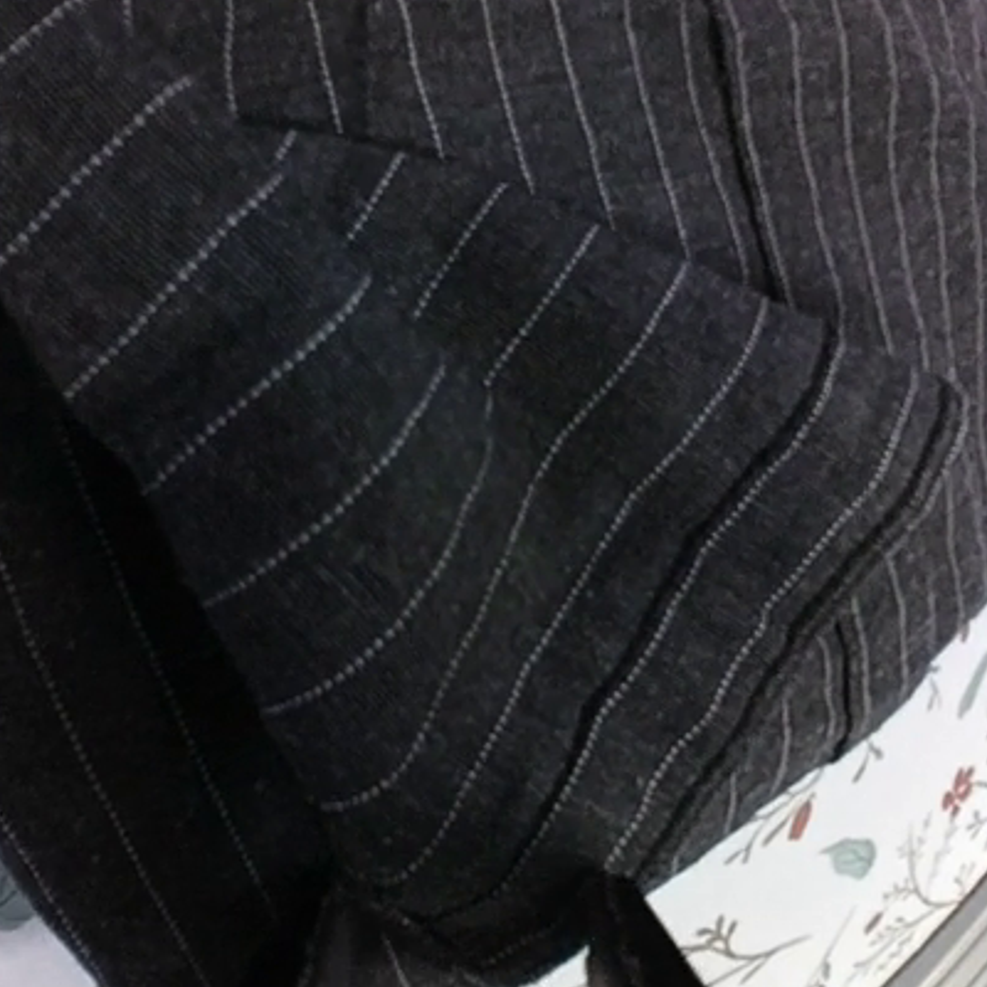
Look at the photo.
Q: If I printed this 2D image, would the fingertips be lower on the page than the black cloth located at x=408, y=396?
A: Yes.
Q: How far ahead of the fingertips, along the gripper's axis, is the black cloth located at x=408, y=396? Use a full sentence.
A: The axial distance from the jaws to the black cloth located at x=408, y=396 is 0.4 in.
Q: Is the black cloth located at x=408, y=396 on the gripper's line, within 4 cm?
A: No
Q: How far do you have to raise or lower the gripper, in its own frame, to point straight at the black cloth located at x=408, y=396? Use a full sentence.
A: The up/down offset of the black cloth located at x=408, y=396 from the tool axis, in the gripper's own frame, is 2.4 in up.
